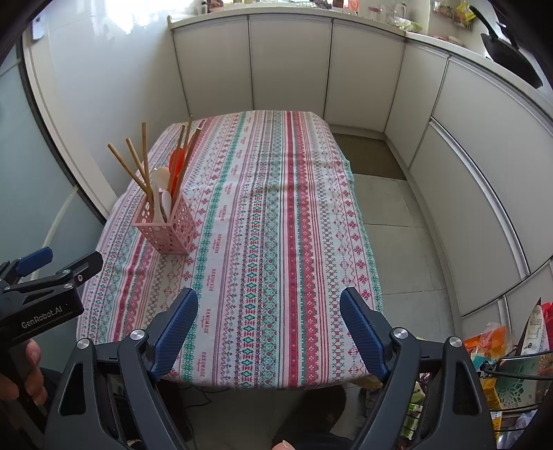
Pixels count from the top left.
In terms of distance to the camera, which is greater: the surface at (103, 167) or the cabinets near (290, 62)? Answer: cabinets near (290, 62)
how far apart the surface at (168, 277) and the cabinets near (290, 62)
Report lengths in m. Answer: 1.086
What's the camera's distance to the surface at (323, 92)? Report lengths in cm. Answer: 93.6
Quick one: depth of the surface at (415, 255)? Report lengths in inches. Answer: 27.7
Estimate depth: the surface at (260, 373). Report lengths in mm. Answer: 261
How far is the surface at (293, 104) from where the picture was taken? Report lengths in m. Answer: 1.017
